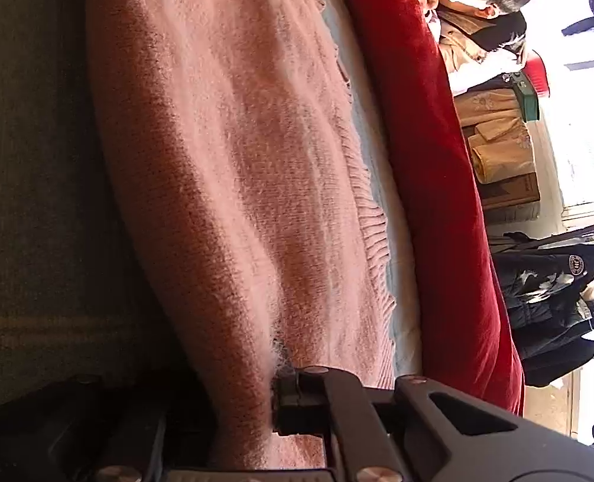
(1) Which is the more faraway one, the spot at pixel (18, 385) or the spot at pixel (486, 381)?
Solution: the spot at pixel (486, 381)
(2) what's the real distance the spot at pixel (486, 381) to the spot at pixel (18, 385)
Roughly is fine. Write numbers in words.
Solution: sixty-one centimetres
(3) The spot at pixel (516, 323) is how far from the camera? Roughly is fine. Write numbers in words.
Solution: one hundred fifty-five centimetres
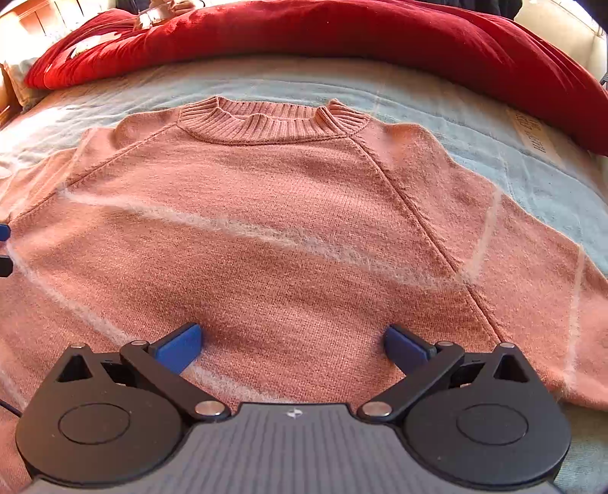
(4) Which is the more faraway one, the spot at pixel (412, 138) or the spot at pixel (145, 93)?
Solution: the spot at pixel (145, 93)
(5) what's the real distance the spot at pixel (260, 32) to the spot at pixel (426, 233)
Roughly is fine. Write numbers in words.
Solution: forty-three centimetres
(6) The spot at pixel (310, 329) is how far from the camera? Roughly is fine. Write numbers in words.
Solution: fourteen centimetres
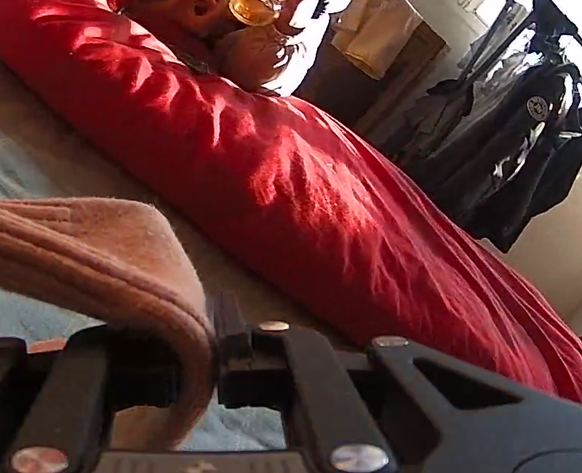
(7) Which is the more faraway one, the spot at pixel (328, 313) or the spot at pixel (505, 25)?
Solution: the spot at pixel (505, 25)
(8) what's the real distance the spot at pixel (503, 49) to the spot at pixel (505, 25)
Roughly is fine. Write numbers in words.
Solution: twenty-six centimetres
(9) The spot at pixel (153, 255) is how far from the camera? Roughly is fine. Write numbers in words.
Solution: ten centimetres
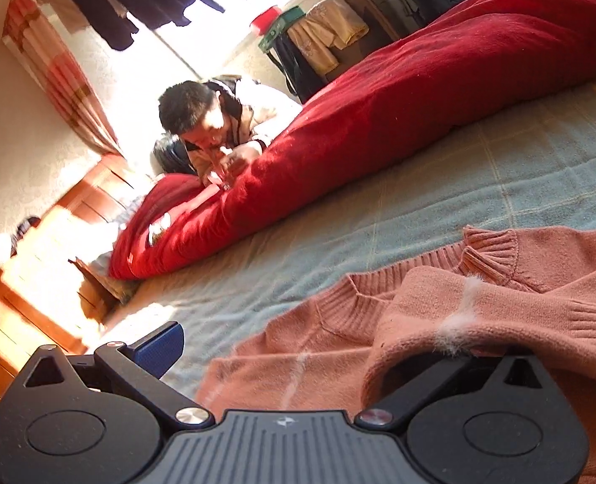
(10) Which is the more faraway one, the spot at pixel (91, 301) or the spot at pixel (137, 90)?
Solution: the spot at pixel (137, 90)
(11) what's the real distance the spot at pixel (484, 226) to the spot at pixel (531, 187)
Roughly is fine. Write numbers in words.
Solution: seven centimetres
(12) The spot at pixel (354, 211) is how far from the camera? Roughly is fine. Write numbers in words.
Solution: forty-four centimetres
